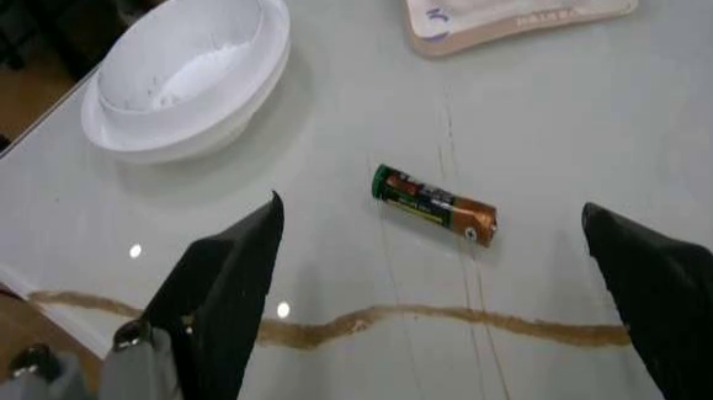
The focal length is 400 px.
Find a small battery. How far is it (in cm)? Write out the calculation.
Location: (469, 217)
Edges: (373, 178), (496, 229)
Size in pixels = √((496 − 373)² + (229 − 178)²) = 133 px
Actual size ≈ 4.2 cm
Depth = focal length × actual size / size in pixels = 400 × 4.2 / 133 = 12.6 cm
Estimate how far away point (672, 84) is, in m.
0.151
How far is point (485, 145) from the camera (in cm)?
14.8
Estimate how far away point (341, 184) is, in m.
0.149
